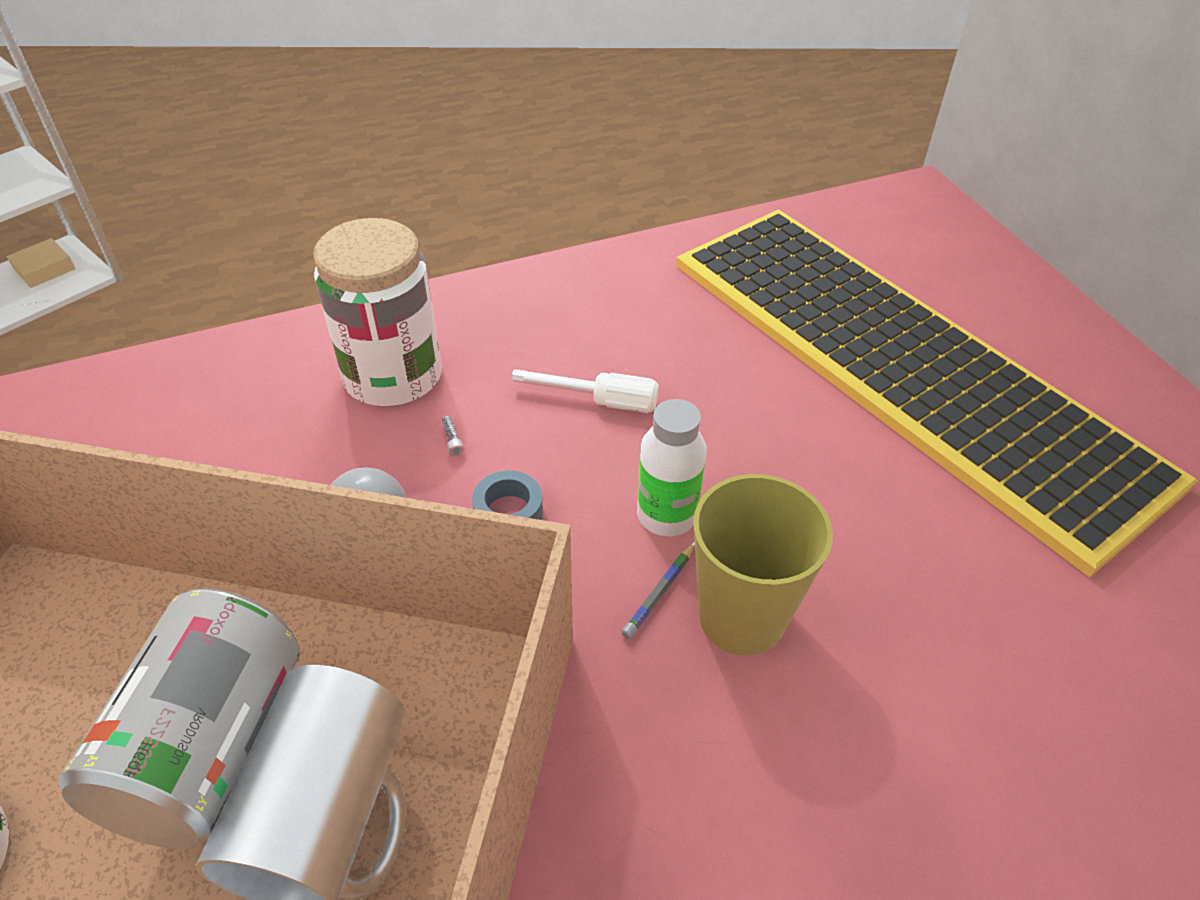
Comparing the pencil located at (657,593) and the mug located at (311,793), the smaller distance from the camera belongs to the mug.
In camera coordinates, the screwdriver located at (603,389) has a depth of 28.4 inches.
In the real scene, the pencil located at (657,593) and the jar located at (378,310) are separated by 11.0 inches, point to point.
Relative to the camera, the jar located at (378,310) sits at a depth of 26.1 inches.
The range from the camera to pixel (739,689) is 22.7 inches.
From the viewpoint of this photo, pixel (291,473) is 27.2 inches away.
The difference in camera distance, pixel (784,210) minus pixel (399,505), is 16.2 inches.
